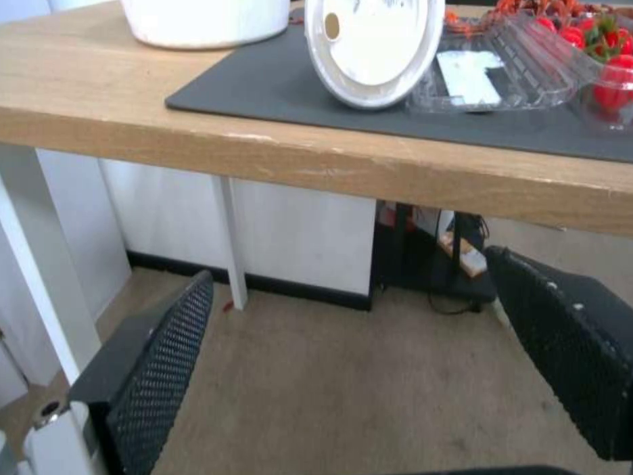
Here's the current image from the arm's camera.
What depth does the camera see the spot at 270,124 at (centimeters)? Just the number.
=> 22.6
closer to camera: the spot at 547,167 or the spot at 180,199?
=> spot at 547,167
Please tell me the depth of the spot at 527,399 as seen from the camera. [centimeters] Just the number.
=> 92.7
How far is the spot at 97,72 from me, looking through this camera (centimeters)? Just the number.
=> 31.1
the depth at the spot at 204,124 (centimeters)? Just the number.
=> 22.6
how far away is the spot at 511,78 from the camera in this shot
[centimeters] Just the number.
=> 26.2
